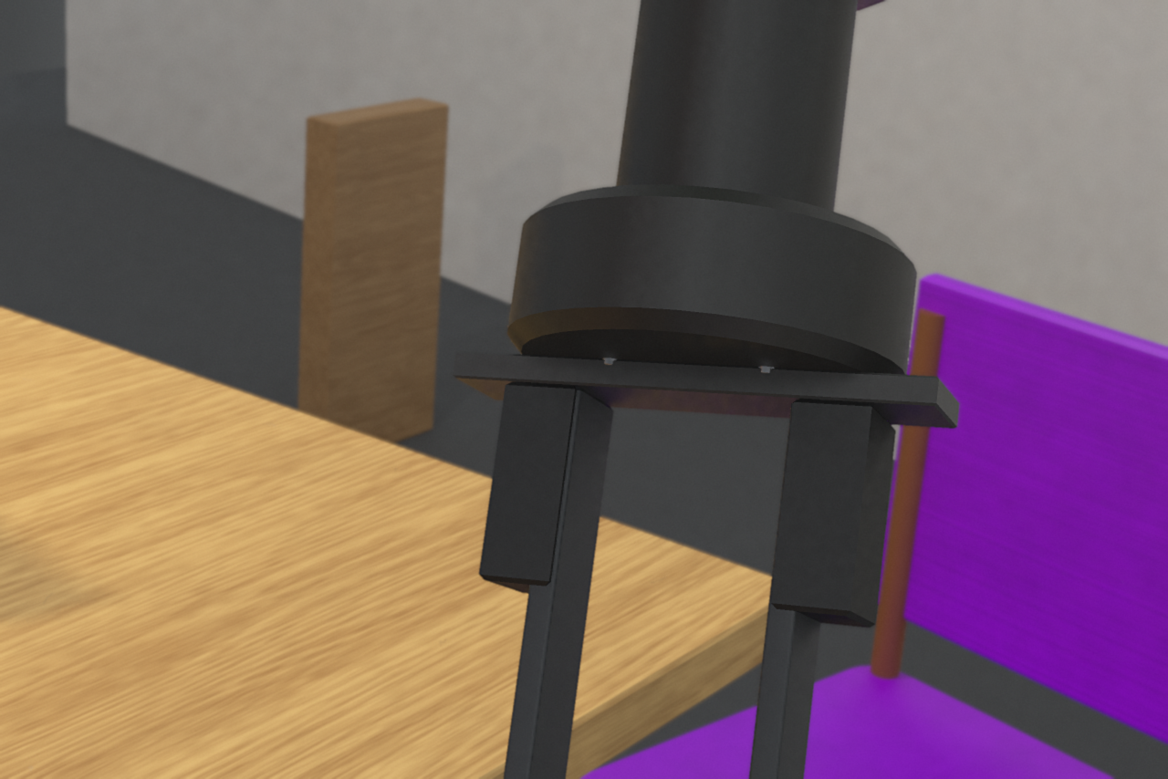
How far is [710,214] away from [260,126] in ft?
16.135

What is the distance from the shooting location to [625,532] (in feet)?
3.268

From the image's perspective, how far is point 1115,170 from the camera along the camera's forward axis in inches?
129.93

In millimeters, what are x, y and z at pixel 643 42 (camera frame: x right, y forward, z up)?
(13, 424, 74)

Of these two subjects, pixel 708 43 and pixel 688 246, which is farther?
pixel 708 43

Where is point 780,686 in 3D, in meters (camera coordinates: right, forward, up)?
(0.038, 0.389, -0.058)

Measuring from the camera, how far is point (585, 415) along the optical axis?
16.55 inches

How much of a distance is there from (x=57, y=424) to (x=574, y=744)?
408 mm

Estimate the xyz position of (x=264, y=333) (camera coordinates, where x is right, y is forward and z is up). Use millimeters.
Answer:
(-675, 4204, 118)

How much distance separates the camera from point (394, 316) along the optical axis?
355.4cm

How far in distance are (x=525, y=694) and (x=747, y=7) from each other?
0.148 metres

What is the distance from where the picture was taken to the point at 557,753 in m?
0.416

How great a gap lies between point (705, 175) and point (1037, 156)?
311.9cm

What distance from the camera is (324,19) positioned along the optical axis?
4.890m

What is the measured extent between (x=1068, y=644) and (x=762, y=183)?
1407 millimetres

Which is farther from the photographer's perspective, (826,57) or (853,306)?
(826,57)

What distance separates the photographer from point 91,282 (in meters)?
4.458

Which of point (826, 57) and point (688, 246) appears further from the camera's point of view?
point (826, 57)

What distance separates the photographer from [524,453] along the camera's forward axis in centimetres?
41.8

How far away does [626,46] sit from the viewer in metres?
4.115

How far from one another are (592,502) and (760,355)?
56 mm
